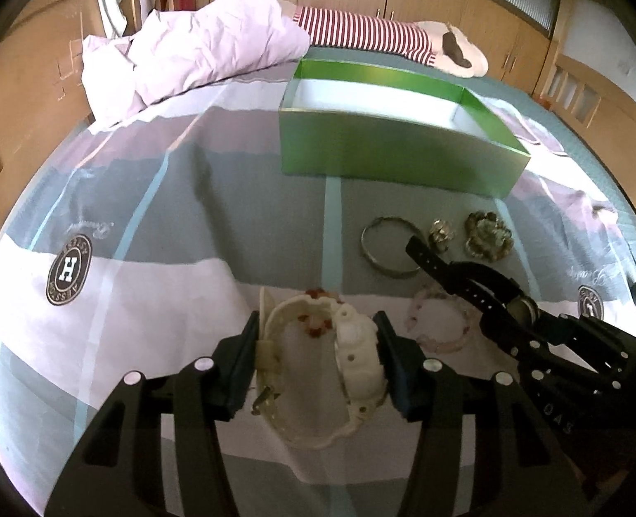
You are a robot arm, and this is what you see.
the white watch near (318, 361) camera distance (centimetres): 15.0
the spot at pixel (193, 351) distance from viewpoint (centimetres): 14.5
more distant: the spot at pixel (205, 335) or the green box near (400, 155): green box near (400, 155)
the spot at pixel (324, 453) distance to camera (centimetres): 11.7
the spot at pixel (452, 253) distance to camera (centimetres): 20.2
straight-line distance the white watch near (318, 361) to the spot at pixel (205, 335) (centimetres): 7.6
